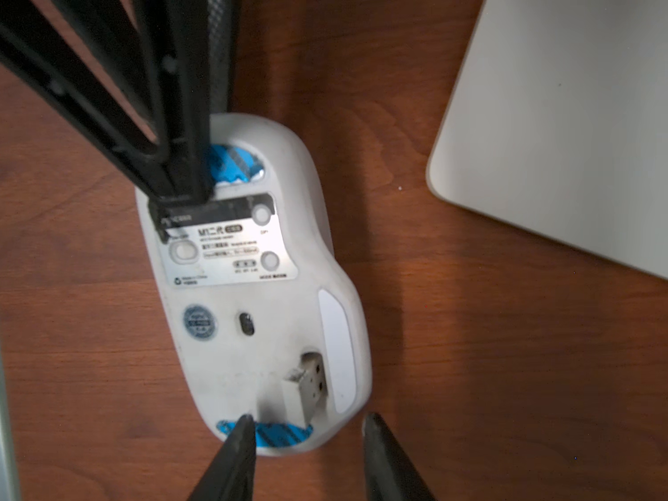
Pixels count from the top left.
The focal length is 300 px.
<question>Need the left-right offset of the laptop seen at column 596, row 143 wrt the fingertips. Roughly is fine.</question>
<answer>Right by 10cm.</answer>
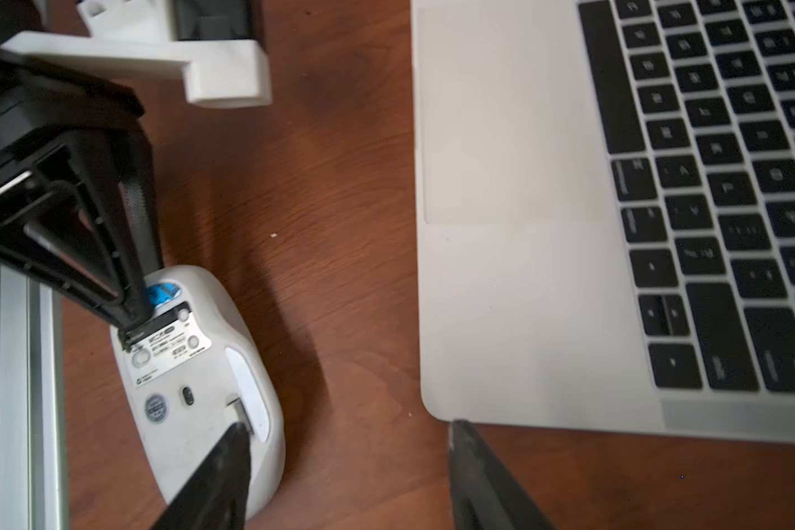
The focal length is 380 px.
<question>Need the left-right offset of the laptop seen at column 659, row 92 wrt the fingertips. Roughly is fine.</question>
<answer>Right by 16cm.</answer>
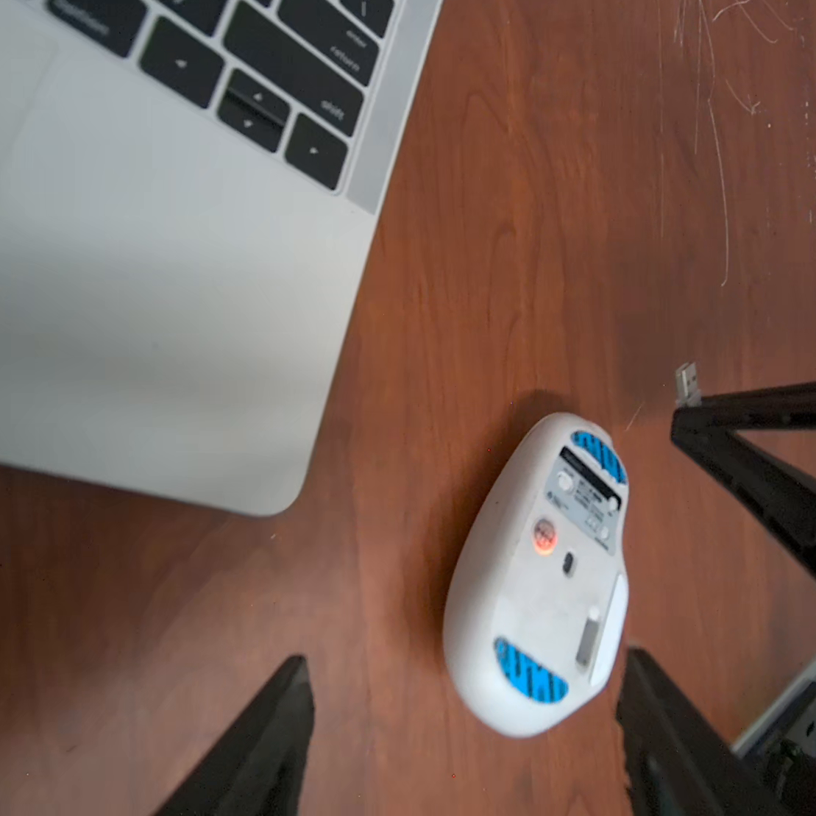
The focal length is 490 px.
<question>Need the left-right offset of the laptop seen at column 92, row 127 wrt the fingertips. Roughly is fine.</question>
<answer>Left by 9cm.</answer>
